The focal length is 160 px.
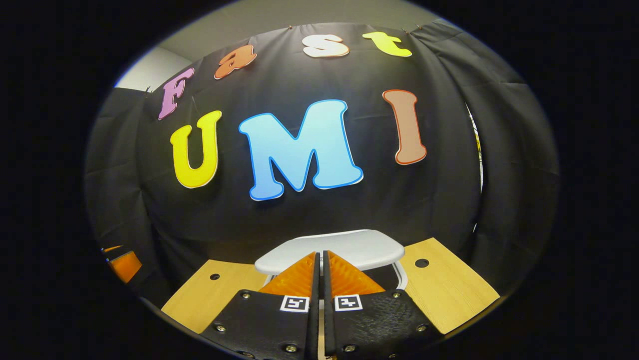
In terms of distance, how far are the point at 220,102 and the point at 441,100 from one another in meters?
0.856

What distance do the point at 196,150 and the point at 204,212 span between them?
0.904 feet

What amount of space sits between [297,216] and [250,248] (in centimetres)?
26.8

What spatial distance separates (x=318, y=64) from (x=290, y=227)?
65.8 centimetres

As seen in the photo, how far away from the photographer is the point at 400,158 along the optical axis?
0.472m

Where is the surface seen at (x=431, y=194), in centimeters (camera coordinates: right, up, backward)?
(42.6, -4.4, -51.0)

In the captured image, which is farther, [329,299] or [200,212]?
[200,212]

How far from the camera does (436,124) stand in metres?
0.446

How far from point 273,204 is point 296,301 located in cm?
45.1

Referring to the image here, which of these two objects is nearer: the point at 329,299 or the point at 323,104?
the point at 329,299

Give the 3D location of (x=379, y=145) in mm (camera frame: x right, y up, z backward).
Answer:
(183, 138, -461)

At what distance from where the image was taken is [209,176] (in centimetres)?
46.9

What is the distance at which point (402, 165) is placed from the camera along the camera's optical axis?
0.481 meters

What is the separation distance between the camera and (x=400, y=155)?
0.469m

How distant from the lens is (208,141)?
45.3 centimetres

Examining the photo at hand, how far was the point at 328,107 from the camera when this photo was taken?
436mm

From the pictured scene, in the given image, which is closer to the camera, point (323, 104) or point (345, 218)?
point (323, 104)

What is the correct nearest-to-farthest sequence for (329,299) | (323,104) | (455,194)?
1. (329,299)
2. (323,104)
3. (455,194)

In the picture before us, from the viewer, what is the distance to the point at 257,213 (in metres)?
0.501

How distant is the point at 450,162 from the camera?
0.464m

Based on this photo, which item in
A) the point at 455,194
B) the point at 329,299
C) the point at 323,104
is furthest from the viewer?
the point at 455,194

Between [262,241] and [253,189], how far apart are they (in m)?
0.226

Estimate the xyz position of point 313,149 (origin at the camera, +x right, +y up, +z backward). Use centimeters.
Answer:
(-2.0, 11.3, -45.0)
